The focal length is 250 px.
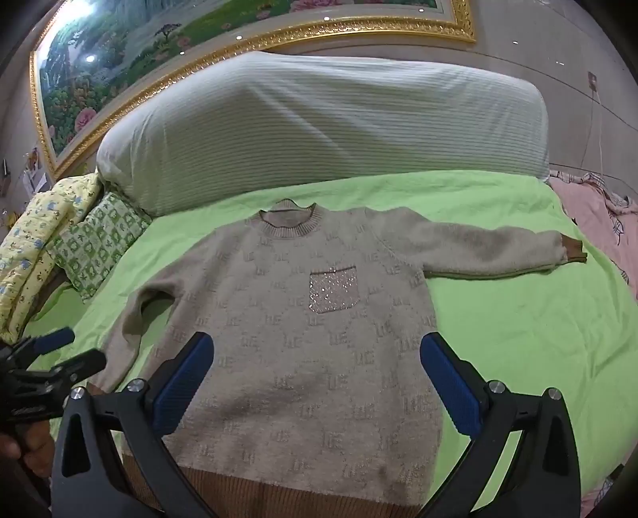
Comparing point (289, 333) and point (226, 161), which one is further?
point (226, 161)

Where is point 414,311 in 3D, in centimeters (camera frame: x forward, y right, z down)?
(30.0, 12.8, 6.0)

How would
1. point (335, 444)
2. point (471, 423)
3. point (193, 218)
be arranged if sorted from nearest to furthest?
1. point (471, 423)
2. point (335, 444)
3. point (193, 218)

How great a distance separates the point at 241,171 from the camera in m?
0.555

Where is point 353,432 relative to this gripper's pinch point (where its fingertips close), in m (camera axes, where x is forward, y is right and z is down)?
(0.076, 0.037, 0.132)

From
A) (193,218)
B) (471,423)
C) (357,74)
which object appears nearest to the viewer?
(471,423)

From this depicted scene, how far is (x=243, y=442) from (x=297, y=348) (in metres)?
0.135

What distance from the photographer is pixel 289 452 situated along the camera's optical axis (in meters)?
0.194

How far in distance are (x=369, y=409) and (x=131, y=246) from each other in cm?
75.3

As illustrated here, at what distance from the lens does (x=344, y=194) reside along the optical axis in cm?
54.3

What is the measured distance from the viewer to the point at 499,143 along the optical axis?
0.482 metres

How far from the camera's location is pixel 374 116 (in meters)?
0.482

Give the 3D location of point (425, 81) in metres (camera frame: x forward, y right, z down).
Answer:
(0.434, 0.267, -0.452)

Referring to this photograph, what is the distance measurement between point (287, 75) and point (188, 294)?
20.05 inches

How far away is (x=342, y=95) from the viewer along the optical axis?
0.458 metres

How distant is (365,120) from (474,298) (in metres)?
0.437

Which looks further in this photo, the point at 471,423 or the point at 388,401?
the point at 388,401

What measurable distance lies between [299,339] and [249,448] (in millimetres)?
152

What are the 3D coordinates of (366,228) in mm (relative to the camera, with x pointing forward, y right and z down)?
(445, 92, -69)

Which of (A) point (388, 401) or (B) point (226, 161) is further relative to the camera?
(B) point (226, 161)

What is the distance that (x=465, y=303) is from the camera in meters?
0.310

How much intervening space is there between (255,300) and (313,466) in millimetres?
249

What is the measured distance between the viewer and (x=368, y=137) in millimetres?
503

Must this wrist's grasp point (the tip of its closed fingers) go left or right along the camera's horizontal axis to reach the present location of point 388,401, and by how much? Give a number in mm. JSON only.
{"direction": "right", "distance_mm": 75}

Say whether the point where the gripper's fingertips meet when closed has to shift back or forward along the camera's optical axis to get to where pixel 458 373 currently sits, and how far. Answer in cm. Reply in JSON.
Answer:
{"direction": "back", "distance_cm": 5.0}

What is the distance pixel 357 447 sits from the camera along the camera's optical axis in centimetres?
19.1

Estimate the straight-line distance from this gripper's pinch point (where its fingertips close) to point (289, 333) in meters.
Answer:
0.196
